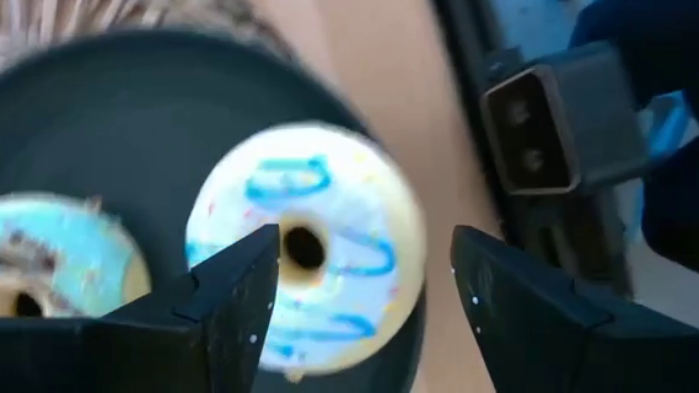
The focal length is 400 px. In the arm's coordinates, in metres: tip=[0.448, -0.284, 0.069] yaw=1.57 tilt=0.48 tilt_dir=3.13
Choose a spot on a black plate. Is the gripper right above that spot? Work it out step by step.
Black plate: pixel (95, 111)
Spot straight below the gripper: (367, 245)
Gap right in the image ≈ -0.099 m
Gap up in the image ≈ 0.049 m
Image right, in the arm's axes = (cos(yaw), sin(yaw)) = (cos(1.57), sin(1.57)) = (0.001, 1.000)
Image up, in the arm's axes = (-sin(yaw), cos(yaw)) = (-1.000, 0.001)
Move = gap right × image right + gap up × image up = -0.099 × (0.001, 1.000) + 0.049 × (-1.000, 0.001) = (-0.049, -0.099) m
New position = tip + move = (0.448, -0.284) + (-0.049, -0.099) = (0.399, -0.383) m
Distance to move = √((-0.049)² + (-0.099)²) = 0.110 m
Lined up (within 0.02 m)? 0.110 ≥ 0.02, so no
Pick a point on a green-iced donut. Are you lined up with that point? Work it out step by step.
Green-iced donut: pixel (33, 273)
Spot straight below the gripper: (367, 245)
Gap right in the image ≈ -0.098 m
Gap up in the image ≈ -0.008 m
Image right, in the arm's axes = (cos(yaw), sin(yaw)) = (cos(1.57), sin(1.57)) = (0.001, 1.000)
Image up, in the arm's axes = (-sin(yaw), cos(yaw)) = (-1.000, 0.001)
Move = gap right × image right + gap up × image up = -0.098 × (0.001, 1.000) + (-0.008) × (-1.000, 0.001) = (0.008, -0.098) m
New position = tip + move = (0.448, -0.284) + (0.008, -0.098) = (0.456, -0.382) m
Distance to move = √(0.008² + (-0.098)²) = 0.098 m
Lined up (within 0.02 m)? 0.098 ≥ 0.02, so no
